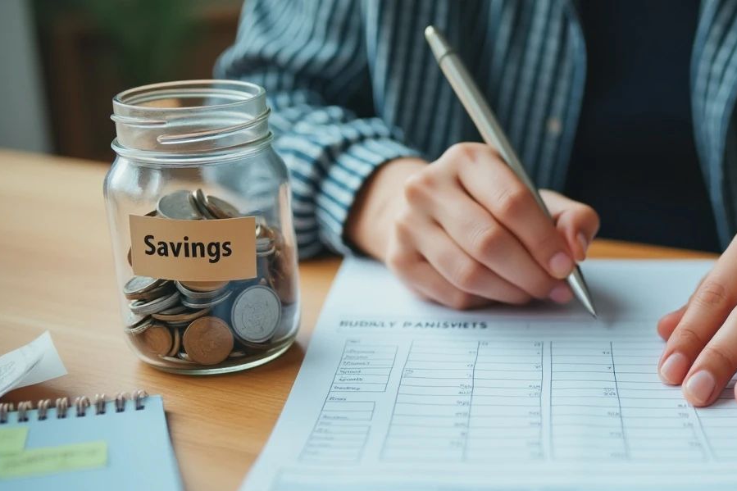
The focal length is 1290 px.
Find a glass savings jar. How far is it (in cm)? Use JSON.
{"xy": [201, 229], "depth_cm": 48.0}
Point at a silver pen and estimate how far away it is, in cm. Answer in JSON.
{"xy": [493, 134], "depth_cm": 56.6}
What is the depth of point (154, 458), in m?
0.446
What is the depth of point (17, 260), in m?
0.624
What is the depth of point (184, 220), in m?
0.482
